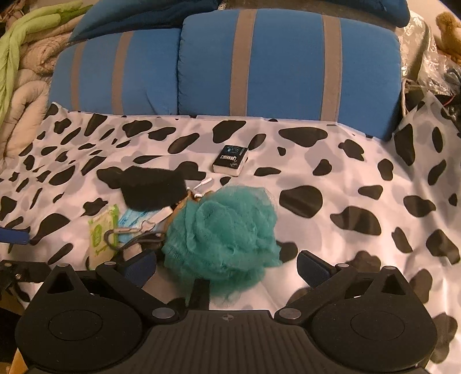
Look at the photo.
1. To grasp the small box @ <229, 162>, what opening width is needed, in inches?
2.1
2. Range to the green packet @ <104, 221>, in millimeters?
286
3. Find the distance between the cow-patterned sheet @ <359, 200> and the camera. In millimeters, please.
303
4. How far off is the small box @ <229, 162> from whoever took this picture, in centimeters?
39.6
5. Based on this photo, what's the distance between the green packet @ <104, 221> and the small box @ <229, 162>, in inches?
9.4
